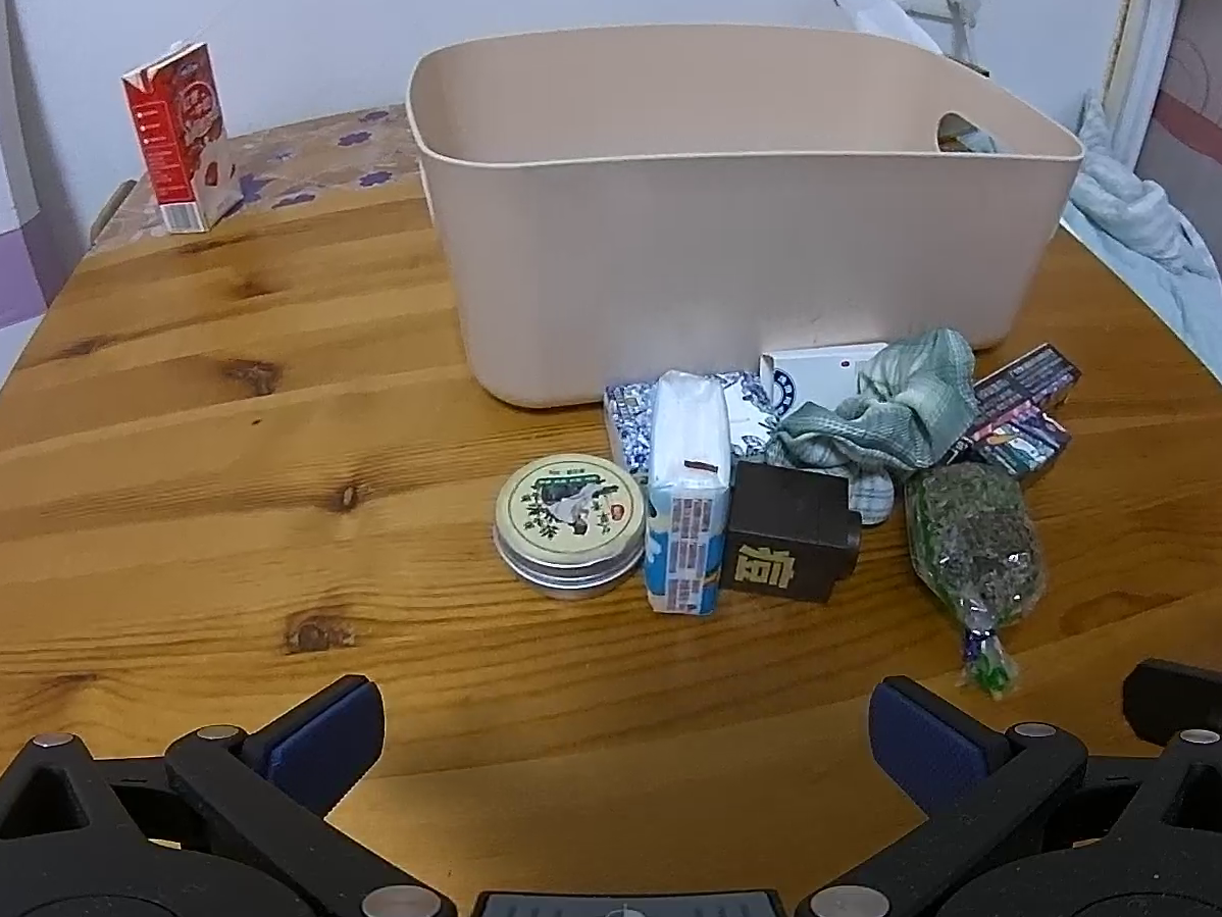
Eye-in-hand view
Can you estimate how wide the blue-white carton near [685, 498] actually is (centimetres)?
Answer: 2.2 centimetres
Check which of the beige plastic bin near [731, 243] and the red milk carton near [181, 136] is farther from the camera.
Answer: The red milk carton
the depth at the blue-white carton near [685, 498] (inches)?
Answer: 8.1 inches
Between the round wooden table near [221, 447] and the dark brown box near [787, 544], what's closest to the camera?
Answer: The dark brown box
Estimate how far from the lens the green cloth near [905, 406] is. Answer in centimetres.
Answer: 23.8 centimetres
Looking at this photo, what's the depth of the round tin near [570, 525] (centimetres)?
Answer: 24.9 centimetres
